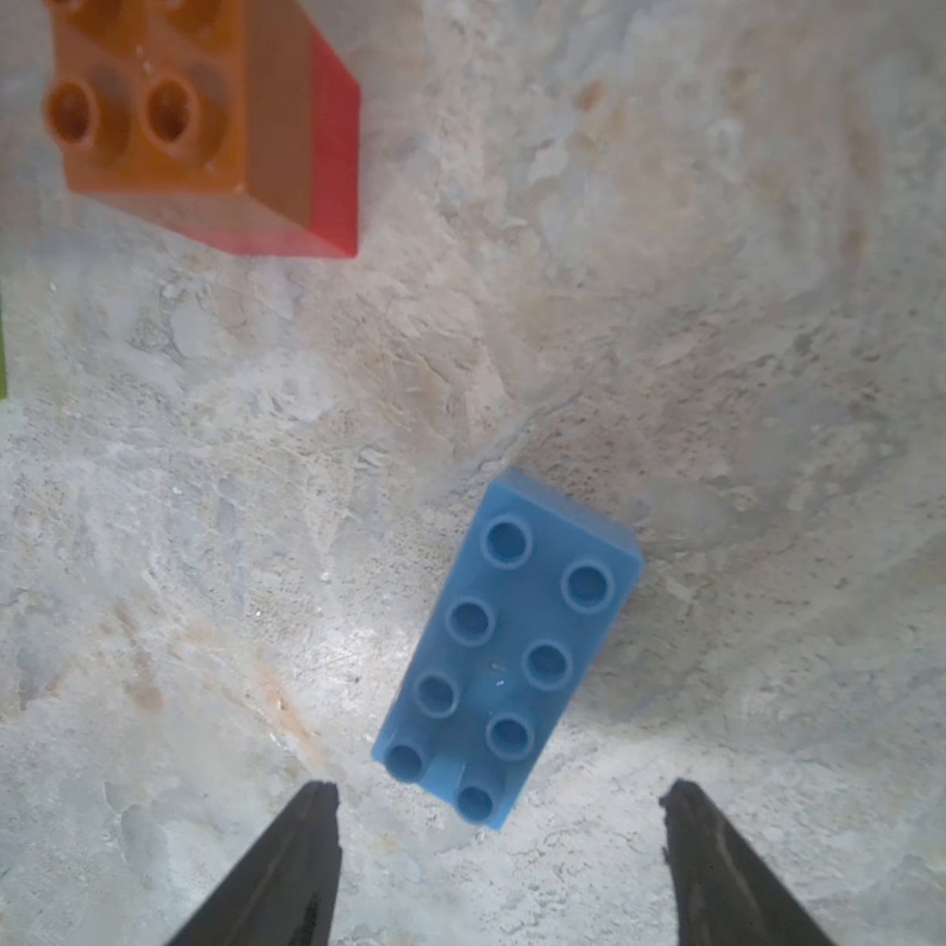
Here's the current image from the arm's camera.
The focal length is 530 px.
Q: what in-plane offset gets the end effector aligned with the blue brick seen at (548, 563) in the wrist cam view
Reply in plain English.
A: Roughly 0.9 centimetres right and 3.3 centimetres up.
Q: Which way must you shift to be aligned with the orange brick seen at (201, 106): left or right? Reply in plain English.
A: Looks like left.
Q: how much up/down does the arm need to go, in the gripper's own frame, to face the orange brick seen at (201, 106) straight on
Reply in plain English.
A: Shift 10.0 centimetres up to line up.
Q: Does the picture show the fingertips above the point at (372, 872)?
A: Yes.
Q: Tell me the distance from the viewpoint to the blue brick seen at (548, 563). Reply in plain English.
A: The camera is 10.0 centimetres from the blue brick seen at (548, 563).
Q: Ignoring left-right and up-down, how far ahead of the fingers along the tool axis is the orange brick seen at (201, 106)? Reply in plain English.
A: Still 2.7 centimetres.
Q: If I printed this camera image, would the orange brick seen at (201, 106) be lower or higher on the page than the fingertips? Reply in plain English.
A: In the camera image, the orange brick seen at (201, 106) appears higher than the fingertips.
